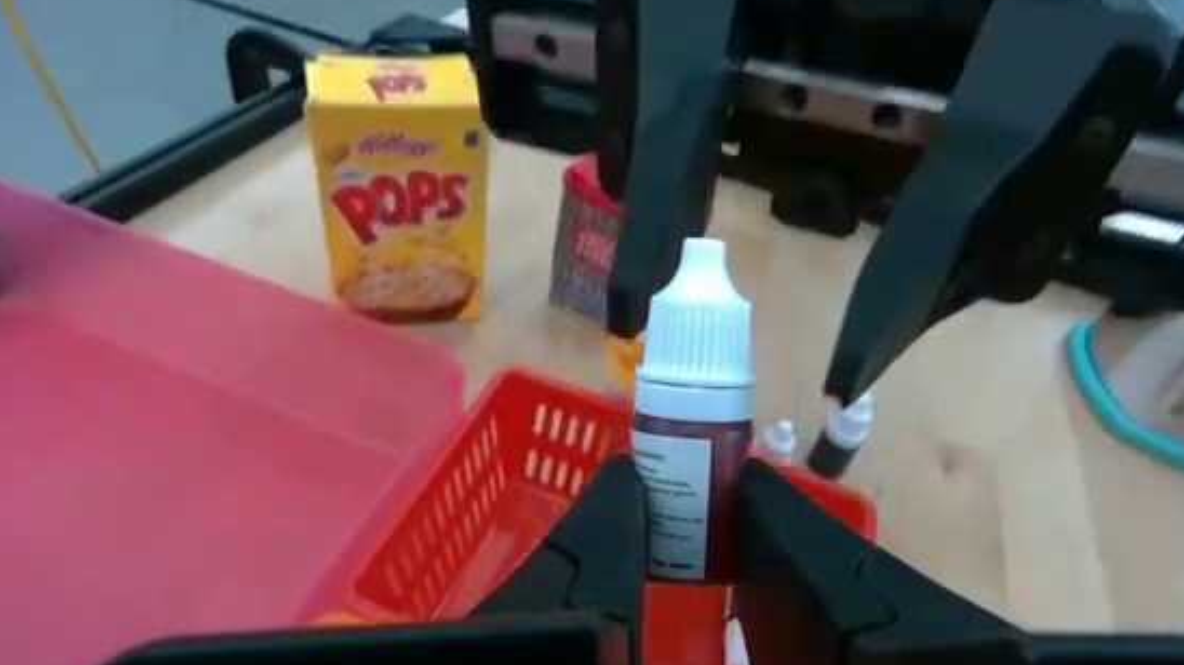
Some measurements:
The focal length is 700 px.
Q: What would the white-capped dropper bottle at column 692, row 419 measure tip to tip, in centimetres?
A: Looks like 4.7 cm.
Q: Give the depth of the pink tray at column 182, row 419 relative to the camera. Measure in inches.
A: Its depth is about 11.7 in.
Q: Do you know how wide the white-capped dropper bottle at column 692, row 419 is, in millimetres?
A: My estimate is 16 mm.
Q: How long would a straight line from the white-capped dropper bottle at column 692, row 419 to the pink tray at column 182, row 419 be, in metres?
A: It's about 0.284 m.
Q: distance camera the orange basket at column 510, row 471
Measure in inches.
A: Approximately 11.4 in.
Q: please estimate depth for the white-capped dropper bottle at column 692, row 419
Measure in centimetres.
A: The white-capped dropper bottle at column 692, row 419 sits about 9.4 cm away.
